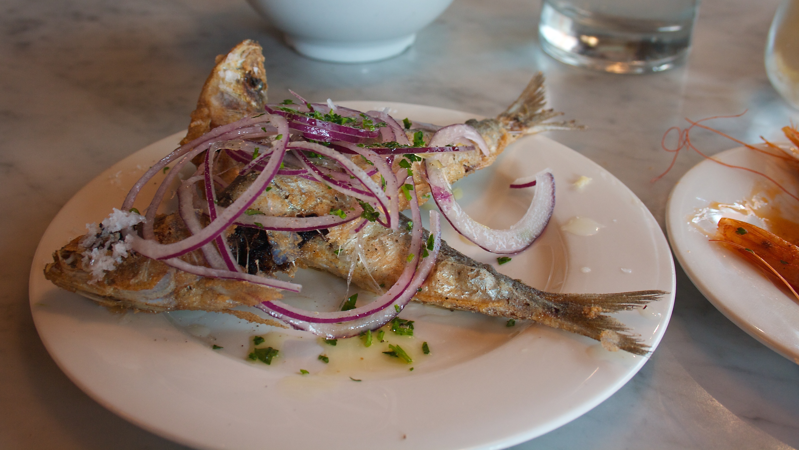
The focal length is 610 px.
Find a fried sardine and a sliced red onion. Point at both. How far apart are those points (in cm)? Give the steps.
Fried sardine: pixel (337, 242), depth ≈ 21.0 cm
Sliced red onion: pixel (375, 307), depth ≈ 20.0 cm
Offset in the image plane ≈ 2.5 cm
Depth offset = 21.0 − 20.0 = 1.0 cm
Straight-line distance = √(offset in the image plane² + depth offset²) = √(2.5² + 1.0²) = 2.7 cm
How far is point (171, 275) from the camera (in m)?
0.191
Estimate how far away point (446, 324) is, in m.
0.212
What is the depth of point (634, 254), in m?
0.215
